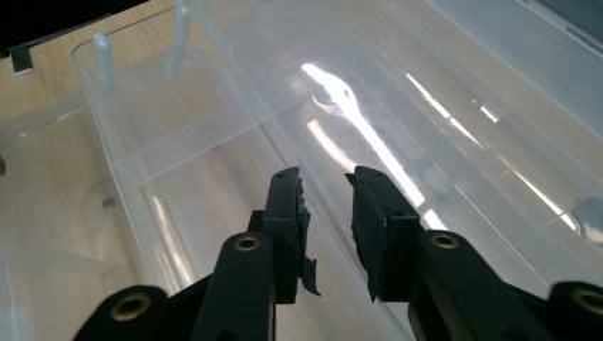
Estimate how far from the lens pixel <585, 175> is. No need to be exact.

Around 0.30 m.

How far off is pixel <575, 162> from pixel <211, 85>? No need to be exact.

Around 0.40 m.

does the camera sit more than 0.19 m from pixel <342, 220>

Yes.

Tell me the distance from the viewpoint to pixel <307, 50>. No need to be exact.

Around 0.38 m.

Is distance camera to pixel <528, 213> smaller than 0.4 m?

Yes.

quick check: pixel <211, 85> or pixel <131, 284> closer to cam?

Pixel <131, 284>.

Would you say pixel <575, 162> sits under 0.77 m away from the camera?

Yes.

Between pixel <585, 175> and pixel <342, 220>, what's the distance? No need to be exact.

Around 0.25 m.

